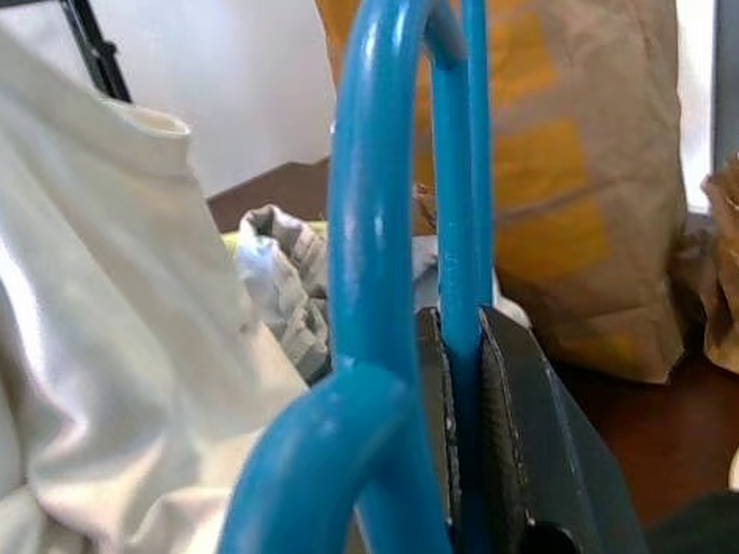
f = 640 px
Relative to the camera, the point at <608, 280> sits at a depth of 32.9 cm.
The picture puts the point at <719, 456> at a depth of 30.2 cm.
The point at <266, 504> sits 5.1 cm from the camera.
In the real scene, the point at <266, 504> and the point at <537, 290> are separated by 31.1 cm, point to point.
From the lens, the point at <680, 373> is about 35.5 cm away.
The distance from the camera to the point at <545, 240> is 32.5 cm.
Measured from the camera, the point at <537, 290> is 34.5 cm away.
